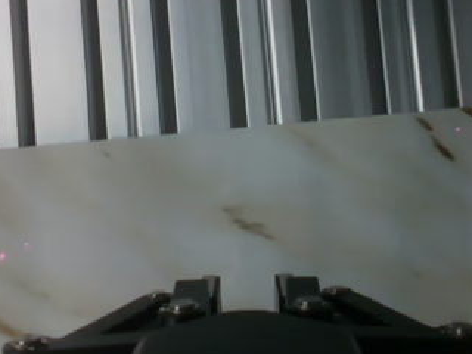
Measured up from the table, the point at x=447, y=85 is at 0.0 centimeters.
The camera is 37.0 centimeters above the table.
